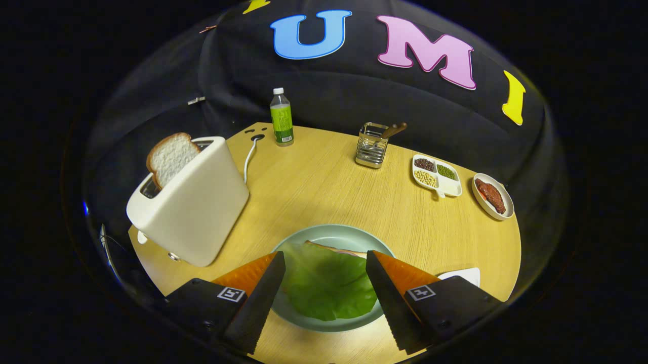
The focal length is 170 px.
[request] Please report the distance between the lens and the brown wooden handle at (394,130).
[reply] Roughly 31.1 centimetres from the viewpoint.
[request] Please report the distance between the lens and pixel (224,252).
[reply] Roughly 24.3 centimetres from the viewpoint.
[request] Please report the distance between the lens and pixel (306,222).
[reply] Roughly 30.7 centimetres from the viewpoint.
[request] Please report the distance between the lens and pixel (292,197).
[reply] Roughly 35.4 centimetres from the viewpoint.
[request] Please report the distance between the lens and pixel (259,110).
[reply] Roughly 69.4 centimetres from the viewpoint.
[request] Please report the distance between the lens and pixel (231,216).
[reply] Roughly 27.4 centimetres from the viewpoint.
